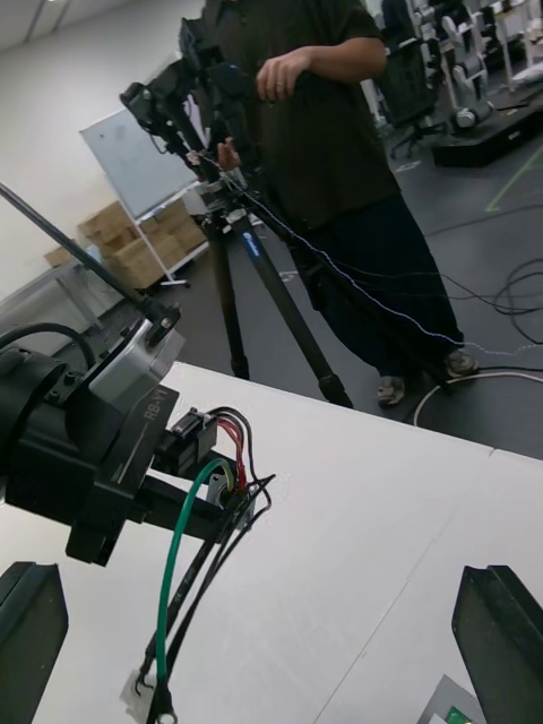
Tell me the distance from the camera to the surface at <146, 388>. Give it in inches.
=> 8.7
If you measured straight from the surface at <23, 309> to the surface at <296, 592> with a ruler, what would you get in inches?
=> 185.3
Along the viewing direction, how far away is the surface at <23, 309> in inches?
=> 174.0
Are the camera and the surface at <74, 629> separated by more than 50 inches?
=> No.
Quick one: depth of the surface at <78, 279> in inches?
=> 189.0
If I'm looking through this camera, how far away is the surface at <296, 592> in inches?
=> 18.9
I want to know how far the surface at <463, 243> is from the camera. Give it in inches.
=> 101.1
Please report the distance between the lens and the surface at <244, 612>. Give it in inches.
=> 19.3
